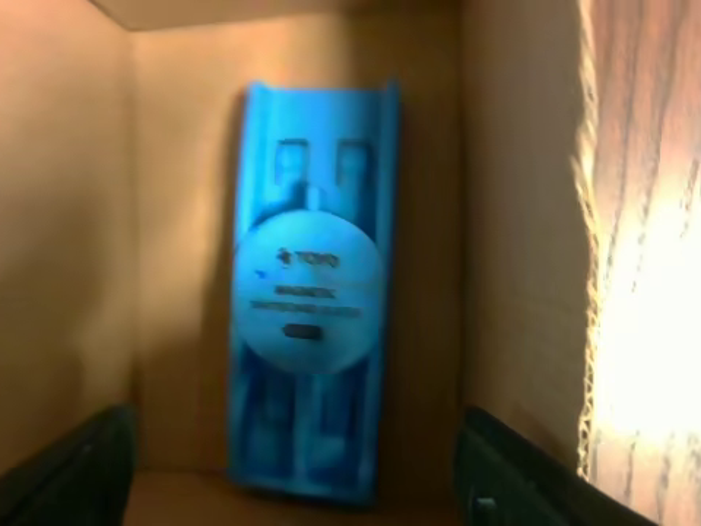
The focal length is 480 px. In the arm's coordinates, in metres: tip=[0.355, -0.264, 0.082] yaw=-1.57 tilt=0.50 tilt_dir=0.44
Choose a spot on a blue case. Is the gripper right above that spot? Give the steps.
Blue case: at (311, 292)
Where the gripper would land: (327, 367)
Gap right in the picture ≈ -0.006 m
Gap up in the picture ≈ 0.024 m
Picture right, in the arm's axes = (cos(yaw), sin(yaw)) = (cos(-1.57), sin(-1.57)) = (0.001, -1.000)
Picture up, in the arm's axes = (-sin(yaw), cos(yaw)) = (1.000, 0.001)
Move = gap right × picture right + gap up × picture up = -0.006 × (0.001, -1.000) + 0.024 × (1.000, 0.001) = (0.024, 0.006) m
Goal = tip + move = (0.355, -0.264) + (0.024, 0.006) = (0.379, -0.258) m
Distance to move = √(0.024² + 0.006²) = 0.025 m
Lined up (within 0.02 m)? 0.025 ≥ 0.02, so no
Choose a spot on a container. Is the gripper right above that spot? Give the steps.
Container: at (8, 219)
Where the gripper would land: (327, 367)
Gap right in the picture ≈ -0.087 m
Gap up in the picture ≈ 0.045 m
Picture right, in the arm's axes = (cos(yaw), sin(yaw)) = (cos(-1.57), sin(-1.57)) = (0.001, -1.000)
Picture up, in the arm's axes = (-sin(yaw), cos(yaw)) = (1.000, 0.001)
Move = gap right × picture right + gap up × picture up = -0.087 × (0.001, -1.000) + 0.045 × (1.000, 0.001) = (0.045, 0.087) m
Goal = tip + move = (0.355, -0.264) + (0.045, 0.087) = (0.400, -0.177) m
Distance to move = √(0.045² + 0.087²) = 0.098 m
Lined up (within 0.02 m)? 0.098 ≥ 0.02, so no
